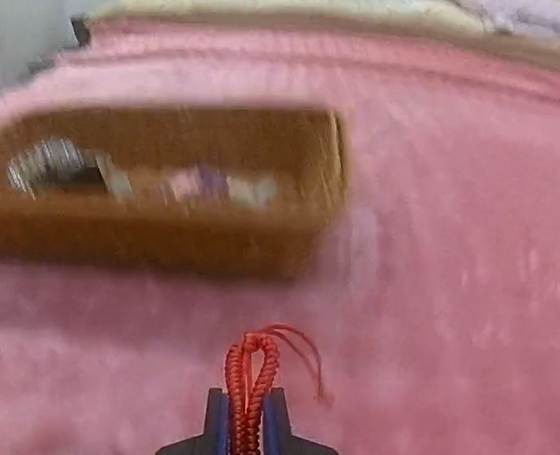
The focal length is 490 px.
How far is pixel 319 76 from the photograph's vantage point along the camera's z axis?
805 mm

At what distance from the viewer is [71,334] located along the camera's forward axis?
9.25 inches

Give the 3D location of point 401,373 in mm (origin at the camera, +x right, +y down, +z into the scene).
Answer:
(60, 69, 222)

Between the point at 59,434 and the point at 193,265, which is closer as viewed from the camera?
the point at 59,434

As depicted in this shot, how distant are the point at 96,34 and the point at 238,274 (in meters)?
1.109

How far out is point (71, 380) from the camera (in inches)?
8.15

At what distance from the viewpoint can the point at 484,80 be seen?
919 mm

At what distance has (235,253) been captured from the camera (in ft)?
0.873

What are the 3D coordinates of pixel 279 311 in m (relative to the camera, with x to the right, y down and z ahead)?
(0.000, 0.045, 0.260)

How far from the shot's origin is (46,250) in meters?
0.284

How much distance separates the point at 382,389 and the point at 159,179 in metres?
0.252

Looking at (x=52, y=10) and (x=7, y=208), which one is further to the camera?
(x=52, y=10)

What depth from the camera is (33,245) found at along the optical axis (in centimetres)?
28.3

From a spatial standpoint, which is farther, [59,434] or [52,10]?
[52,10]

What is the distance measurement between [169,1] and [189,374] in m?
1.142

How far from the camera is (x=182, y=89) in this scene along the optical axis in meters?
0.707
